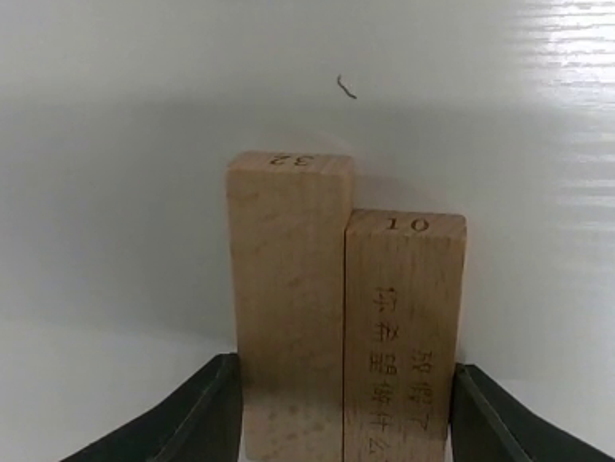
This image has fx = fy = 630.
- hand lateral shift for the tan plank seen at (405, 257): Right by 13 mm.
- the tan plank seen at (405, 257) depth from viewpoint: 125 mm.
